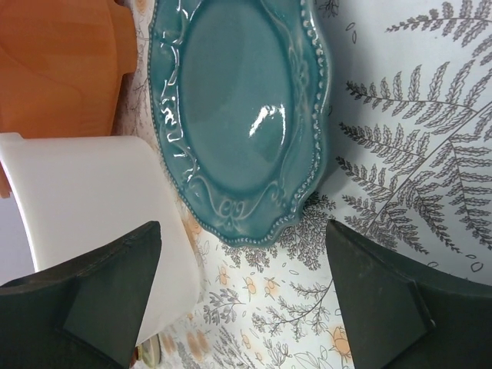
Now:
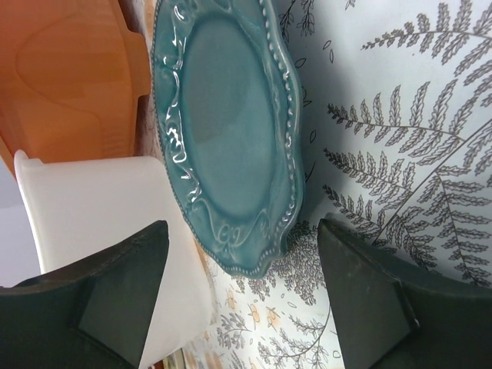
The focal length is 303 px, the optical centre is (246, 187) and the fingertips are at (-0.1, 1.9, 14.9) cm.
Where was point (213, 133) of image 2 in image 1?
[216, 110]
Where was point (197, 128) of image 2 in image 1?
[197, 107]
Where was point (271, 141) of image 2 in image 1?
[286, 116]
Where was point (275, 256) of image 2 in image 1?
[291, 222]
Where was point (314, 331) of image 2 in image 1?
[317, 294]
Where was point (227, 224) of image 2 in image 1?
[228, 199]
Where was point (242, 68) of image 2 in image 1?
[258, 45]
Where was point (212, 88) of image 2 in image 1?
[219, 65]
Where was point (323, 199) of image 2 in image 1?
[335, 170]
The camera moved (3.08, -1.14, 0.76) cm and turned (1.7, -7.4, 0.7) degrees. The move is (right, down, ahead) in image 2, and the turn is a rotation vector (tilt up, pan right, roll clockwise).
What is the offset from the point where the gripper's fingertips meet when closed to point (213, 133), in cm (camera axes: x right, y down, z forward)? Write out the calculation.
In image 1: (216, 110)
Lens distortion: small
With the camera's turn undone = (216, 110) rotated by (-1.7, 7.4, -0.7) degrees = (254, 120)
Shift in x = 254 - 213 = 41 px
Pixels from centre = 254 - 246 = 8 px
Depth = (focal length * move right - pixels from centre * move ahead) / shift = (303 * 3.08 - 8 * 0.76) / 41 = (933.24 - 6.08) / 41 = 927.16 / 41 = 22.6 cm
Right of the camera = (x - centre x) * depth / focal length = (213 - 246) * 22.6 / 303 = -2.5 cm
Down from the camera = (y - centre y) * depth / focal length = (133 - 187) * 22.6 / 303 = -4.0 cm
Offset = (right, down, depth) - fingertips = (-2.5, -4.0, 22.6) - (-0.1, 1.9, 14.9) = (-2.4, -5.9, 7.7) cm
Would closing now pinch that exact spot? no
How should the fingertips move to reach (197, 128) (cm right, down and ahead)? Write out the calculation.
In image 1: (197, 107)
Lens distortion: small
With the camera's turn undone = (197, 107) rotated by (-1.7, 7.4, -0.7) degrees = (236, 118)
Shift in x = 236 - 197 = 39 px
Pixels from centre = 236 - 246 = -10 px
Depth = (focal length * move right - pixels from centre * move ahead) / shift = (303 * 3.08 - (-10) * 0.76) / 39 = (933.24 - (-7.6)) / 39 = 940.84 / 39 = 24.1 cm
Right of the camera = (x - centre x) * depth / focal length = (197 - 246) * 24.1 / 303 = -3.9 cm
Down from the camera = (y - centre y) * depth / focal length = (128 - 187) * 24.1 / 303 = -4.7 cm
Offset = (right, down, depth) - fingertips = (-3.9, -4.7, 24.1) - (-0.1, 1.9, 14.9) = (-3.8, -6.6, 9.2) cm
Would closing now pinch that exact spot? no
